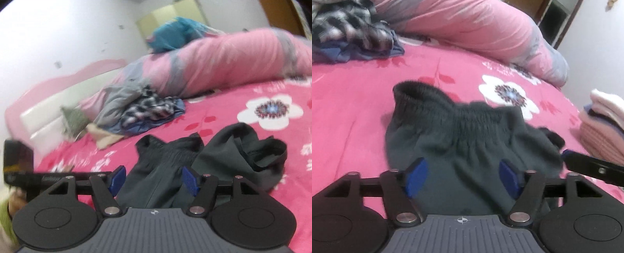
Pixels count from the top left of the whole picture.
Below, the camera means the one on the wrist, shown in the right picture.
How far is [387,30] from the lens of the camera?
457 millimetres

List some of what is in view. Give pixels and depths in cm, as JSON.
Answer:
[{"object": "rolled pink duvet", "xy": [462, 8], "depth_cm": 58.4}, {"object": "pink flowered bedsheet", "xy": [335, 108], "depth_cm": 24.2}]

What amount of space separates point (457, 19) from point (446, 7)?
6.2 cm

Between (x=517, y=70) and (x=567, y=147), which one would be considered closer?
(x=567, y=147)

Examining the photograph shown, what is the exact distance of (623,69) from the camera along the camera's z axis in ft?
3.878

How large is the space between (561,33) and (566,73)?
47.74 inches

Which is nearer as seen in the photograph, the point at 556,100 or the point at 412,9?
the point at 412,9

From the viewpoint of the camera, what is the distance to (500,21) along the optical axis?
66.9cm

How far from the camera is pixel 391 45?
1.384 ft

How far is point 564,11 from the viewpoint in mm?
2101

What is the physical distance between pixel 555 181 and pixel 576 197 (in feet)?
0.072

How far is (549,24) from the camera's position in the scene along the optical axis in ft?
7.556

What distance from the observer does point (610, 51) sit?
1297 mm

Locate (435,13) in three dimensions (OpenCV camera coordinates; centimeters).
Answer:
(-10.9, -38.6, 56.6)

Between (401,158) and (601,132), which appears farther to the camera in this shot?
(601,132)

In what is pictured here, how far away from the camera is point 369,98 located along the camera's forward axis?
0.301 m

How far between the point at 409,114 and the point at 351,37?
0.277m

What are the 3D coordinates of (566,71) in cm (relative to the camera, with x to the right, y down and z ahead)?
(63.8, -34.7, 108.1)
